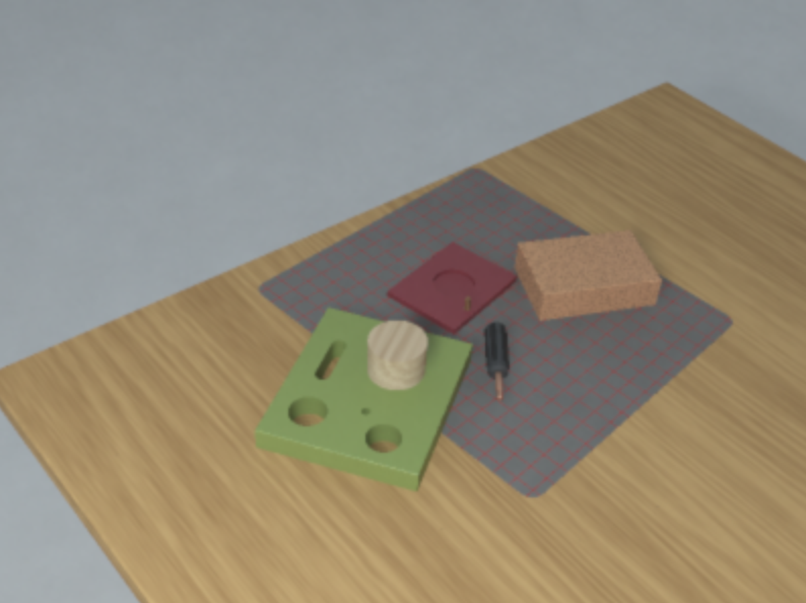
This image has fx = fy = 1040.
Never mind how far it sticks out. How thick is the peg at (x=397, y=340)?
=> roughly 2 in
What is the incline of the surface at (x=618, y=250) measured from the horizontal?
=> roughly 0°
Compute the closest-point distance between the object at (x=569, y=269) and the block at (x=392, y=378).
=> roughly 4 in
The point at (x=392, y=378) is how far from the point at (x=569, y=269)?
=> roughly 10 in
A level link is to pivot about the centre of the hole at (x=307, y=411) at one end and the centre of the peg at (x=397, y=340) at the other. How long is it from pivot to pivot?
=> roughly 4 in
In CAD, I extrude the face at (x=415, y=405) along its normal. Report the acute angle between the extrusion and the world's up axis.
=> roughly 0°
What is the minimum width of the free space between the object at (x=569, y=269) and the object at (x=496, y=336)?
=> roughly 2 in
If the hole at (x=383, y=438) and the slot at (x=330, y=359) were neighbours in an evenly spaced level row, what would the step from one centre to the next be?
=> roughly 4 in
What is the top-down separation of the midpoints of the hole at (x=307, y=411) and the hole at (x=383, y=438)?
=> roughly 3 in
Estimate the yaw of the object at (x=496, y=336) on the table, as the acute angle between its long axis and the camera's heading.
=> roughly 1°
